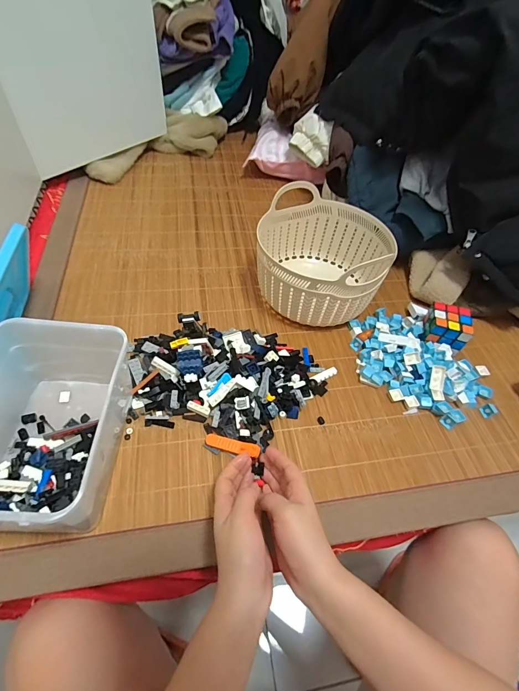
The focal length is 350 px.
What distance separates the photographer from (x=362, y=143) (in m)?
0.679

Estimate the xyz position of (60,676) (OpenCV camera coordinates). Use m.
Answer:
(-0.188, 0.312, 0.327)

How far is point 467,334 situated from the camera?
55.3 centimetres

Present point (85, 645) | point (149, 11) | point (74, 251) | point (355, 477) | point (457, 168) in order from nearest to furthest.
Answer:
point (85, 645), point (355, 477), point (457, 168), point (74, 251), point (149, 11)

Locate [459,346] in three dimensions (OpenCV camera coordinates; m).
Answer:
(0.328, 0.001, 0.570)

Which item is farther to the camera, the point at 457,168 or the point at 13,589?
the point at 457,168

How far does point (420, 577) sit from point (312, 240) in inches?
22.73

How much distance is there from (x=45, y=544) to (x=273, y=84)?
0.976 meters

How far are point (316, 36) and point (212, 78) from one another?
0.310 m

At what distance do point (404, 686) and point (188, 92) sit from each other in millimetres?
1180

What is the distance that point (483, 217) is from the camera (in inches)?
23.24

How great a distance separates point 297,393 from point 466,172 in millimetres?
453

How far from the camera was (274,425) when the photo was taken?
0.490 m

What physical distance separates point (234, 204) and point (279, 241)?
0.231m

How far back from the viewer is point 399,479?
0.456 metres

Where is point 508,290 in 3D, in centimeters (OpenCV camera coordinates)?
(43.3, -9.6, 60.3)

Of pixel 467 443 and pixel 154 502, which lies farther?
pixel 467 443

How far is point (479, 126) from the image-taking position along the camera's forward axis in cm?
52.1

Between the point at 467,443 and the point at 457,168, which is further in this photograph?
the point at 457,168

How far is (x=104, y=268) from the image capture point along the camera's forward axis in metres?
0.654

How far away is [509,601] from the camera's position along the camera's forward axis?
1.299 feet

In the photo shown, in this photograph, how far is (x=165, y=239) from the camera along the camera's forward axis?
730 millimetres

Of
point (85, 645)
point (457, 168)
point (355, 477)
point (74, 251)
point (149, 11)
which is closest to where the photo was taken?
point (85, 645)
